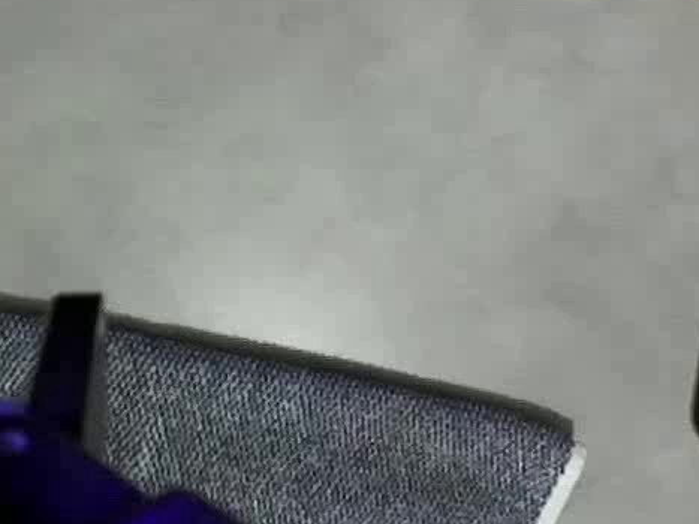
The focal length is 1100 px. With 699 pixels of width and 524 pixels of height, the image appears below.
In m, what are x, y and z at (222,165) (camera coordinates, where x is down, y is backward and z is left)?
(-0.042, -0.473, 0.056)

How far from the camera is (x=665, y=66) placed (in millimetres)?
499

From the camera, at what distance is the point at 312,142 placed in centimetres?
47.8

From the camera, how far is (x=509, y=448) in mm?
519

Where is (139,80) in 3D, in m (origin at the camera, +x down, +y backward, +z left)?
(-0.077, -0.457, 0.089)

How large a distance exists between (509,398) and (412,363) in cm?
5.0

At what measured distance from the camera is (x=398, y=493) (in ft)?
1.691

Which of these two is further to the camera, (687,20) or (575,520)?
(575,520)

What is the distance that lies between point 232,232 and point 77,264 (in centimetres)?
7.0

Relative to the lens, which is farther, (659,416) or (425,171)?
(659,416)

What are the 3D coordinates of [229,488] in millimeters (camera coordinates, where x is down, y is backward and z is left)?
(102, -497, 55)

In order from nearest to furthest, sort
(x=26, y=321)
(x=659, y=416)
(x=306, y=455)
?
(x=26, y=321)
(x=306, y=455)
(x=659, y=416)

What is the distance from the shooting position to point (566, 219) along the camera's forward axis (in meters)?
0.508

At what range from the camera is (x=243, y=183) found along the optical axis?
1.566ft

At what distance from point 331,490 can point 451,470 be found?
5.7 centimetres

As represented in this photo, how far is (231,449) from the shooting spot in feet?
1.618

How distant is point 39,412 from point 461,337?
40.1 centimetres

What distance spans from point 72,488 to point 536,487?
445 millimetres

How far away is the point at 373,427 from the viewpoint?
50.5 centimetres

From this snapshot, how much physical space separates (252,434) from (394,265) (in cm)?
9.9

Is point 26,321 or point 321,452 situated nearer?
point 26,321

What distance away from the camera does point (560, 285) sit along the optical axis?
516mm

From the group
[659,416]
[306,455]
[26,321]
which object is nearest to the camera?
[26,321]
